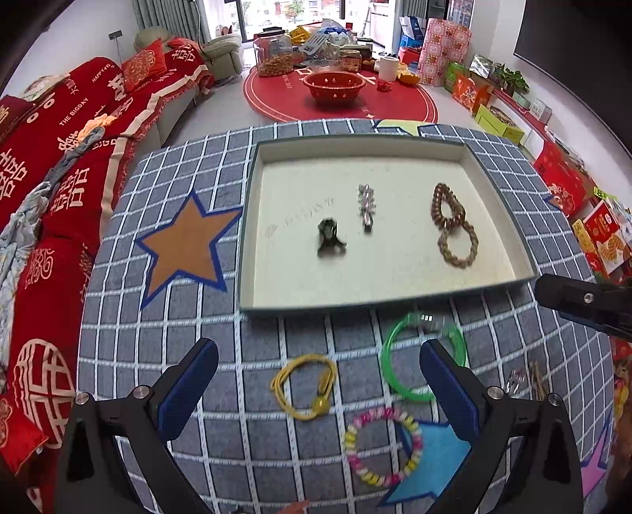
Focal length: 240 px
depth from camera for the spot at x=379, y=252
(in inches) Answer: about 8.7 inches
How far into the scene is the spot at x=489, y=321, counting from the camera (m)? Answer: about 0.190 meters
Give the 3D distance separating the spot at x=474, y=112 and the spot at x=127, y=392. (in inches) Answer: about 92.7 inches
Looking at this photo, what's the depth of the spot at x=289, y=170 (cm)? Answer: about 27.7 centimeters
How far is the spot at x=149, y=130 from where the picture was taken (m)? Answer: about 0.825 meters
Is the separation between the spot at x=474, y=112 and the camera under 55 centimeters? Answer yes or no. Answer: no
